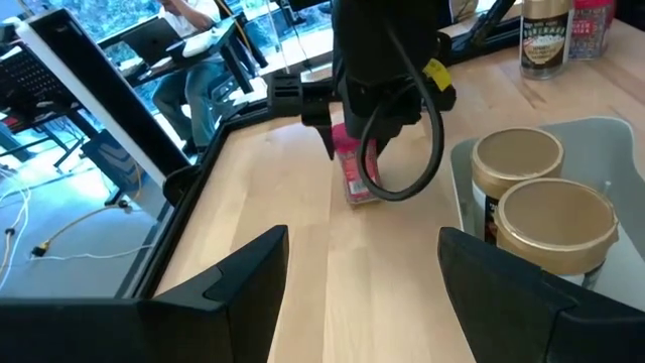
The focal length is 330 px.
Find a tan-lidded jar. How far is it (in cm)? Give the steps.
Pixel: (518, 154)
Endpoints: (474, 205), (543, 131)
Apparent size = sqrt((543 - 474)^2 + (205 - 131)^2) = 101 px
True size: about 7.2 cm
Depth = focal length * true size / apparent size = 330 * 7.2 / 101 = 23.5 cm
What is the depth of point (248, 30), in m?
2.35
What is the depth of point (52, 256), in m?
2.33
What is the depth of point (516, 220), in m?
0.20
